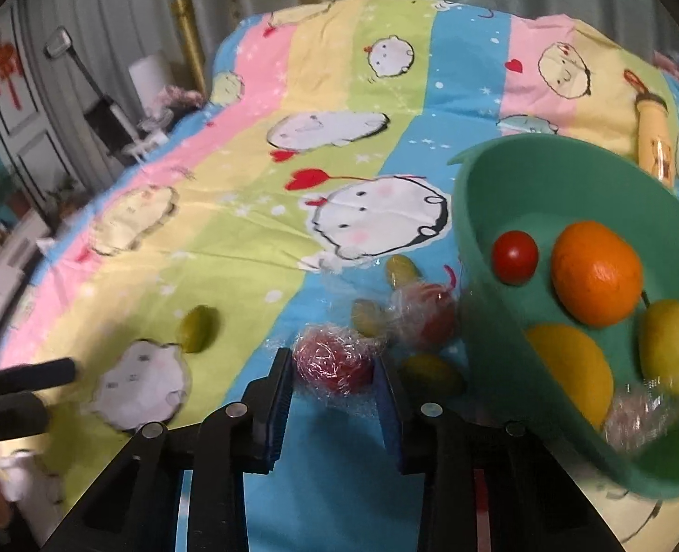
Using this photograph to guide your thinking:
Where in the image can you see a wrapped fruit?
[637,418]

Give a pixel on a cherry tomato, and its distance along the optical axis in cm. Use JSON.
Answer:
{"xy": [515, 257], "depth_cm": 14.1}

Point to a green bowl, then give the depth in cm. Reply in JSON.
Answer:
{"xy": [488, 224], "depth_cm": 14.8}

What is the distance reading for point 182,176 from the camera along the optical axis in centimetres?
32.4

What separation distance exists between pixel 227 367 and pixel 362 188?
0.18 m

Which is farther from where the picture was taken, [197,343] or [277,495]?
[197,343]

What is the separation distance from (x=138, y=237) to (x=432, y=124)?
1.248 feet

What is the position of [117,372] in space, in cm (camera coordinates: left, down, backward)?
(15.3, 6.6, -14.6)

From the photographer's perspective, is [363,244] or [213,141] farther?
[213,141]

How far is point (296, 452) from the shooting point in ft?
0.37

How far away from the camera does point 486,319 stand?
73mm

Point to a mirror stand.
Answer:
[59,43]

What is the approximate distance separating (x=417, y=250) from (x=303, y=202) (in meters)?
0.11

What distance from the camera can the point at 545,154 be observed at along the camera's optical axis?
0.14m

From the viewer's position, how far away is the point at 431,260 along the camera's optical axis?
176 mm

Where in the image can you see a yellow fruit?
[572,373]

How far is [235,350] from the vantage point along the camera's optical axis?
155 millimetres

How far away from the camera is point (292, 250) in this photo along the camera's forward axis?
20.0 cm

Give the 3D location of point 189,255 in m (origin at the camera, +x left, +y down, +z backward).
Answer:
(0.124, -0.018, -0.215)

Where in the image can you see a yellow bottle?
[656,140]

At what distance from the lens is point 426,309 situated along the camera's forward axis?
12.4 centimetres

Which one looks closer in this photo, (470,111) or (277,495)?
(277,495)

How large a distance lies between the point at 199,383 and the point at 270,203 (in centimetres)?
16.3
